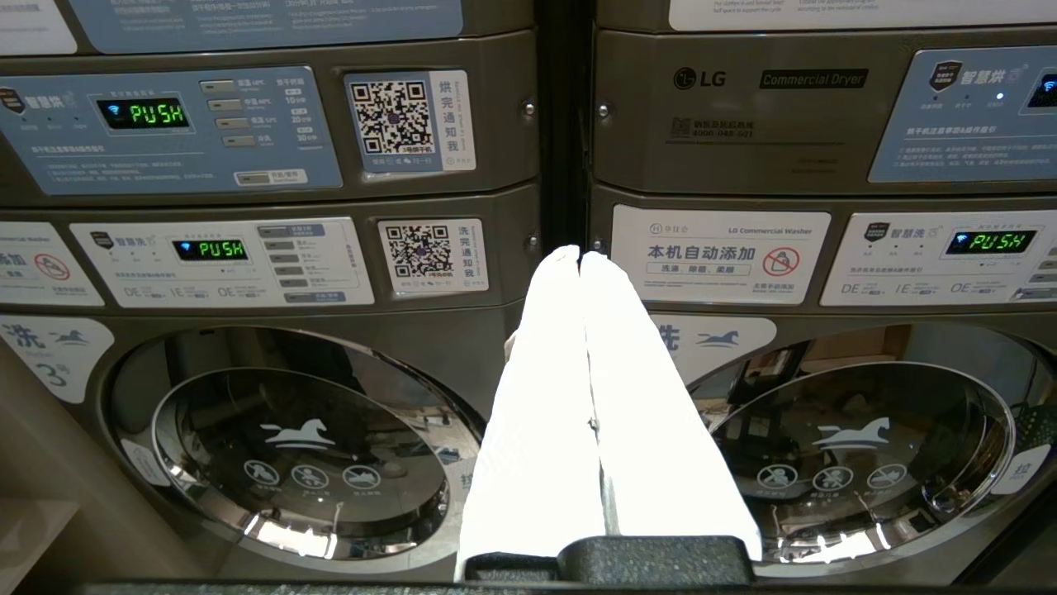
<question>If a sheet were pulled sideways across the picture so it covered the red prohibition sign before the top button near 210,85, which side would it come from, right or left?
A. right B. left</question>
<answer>A</answer>
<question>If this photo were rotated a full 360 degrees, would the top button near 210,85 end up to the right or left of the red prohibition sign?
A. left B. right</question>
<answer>A</answer>
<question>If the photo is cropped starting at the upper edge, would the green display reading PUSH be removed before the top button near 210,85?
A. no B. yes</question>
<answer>A</answer>
